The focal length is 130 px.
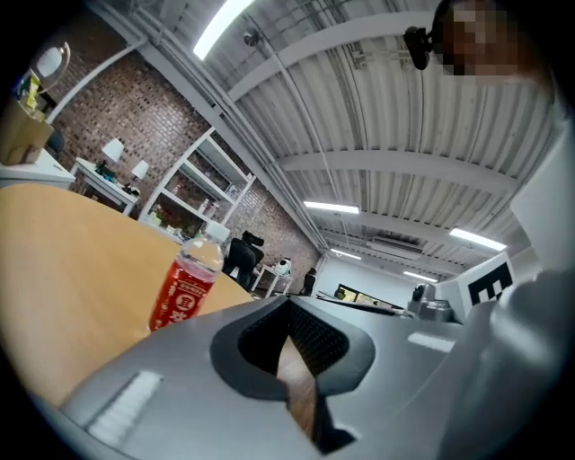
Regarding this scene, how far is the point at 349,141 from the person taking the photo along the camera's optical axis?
1765 millimetres

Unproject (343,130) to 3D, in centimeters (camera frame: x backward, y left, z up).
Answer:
(-166.5, -83.9, 148.4)

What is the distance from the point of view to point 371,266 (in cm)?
464.5

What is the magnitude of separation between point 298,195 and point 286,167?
53.05 inches

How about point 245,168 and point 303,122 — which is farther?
point 245,168

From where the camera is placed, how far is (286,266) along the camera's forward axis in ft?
10.975

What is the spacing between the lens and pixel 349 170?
2279mm

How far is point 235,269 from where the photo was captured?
72.04 inches

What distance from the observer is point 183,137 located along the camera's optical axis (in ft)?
5.231

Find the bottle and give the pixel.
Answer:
[184, 287]

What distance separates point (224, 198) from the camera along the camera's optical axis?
72.95 inches

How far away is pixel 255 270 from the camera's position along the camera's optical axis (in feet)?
6.966

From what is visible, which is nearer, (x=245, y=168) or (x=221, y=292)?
(x=221, y=292)

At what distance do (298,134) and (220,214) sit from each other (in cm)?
204.1

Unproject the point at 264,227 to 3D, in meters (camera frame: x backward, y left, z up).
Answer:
(-3.402, 0.563, 0.077)

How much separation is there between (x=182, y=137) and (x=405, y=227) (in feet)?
14.978

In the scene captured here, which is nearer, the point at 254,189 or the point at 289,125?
the point at 289,125

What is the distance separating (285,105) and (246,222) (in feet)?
7.662
